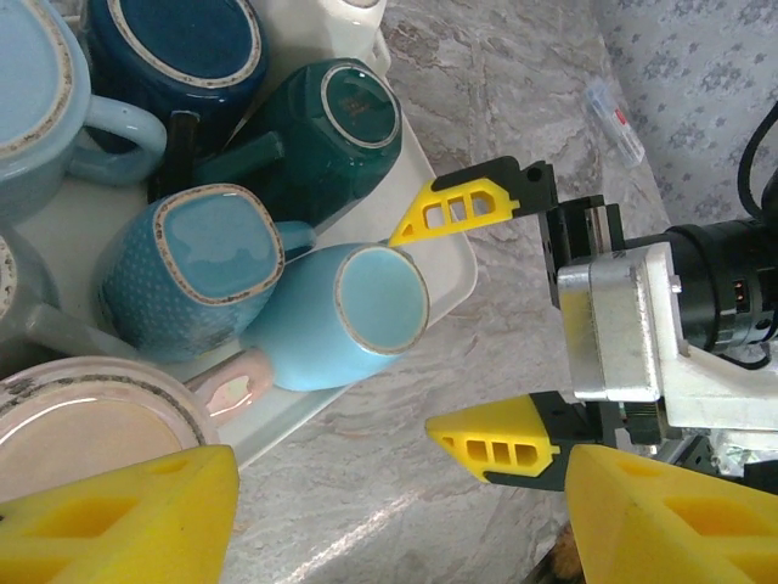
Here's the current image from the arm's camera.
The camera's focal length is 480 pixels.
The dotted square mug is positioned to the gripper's left.
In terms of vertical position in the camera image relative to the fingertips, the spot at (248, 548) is further down.
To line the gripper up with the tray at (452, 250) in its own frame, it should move 46 millimetres to the right and 75 millimetres down.
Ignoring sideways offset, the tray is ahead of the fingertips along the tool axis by 326 millimetres.
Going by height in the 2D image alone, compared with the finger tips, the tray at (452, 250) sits higher.
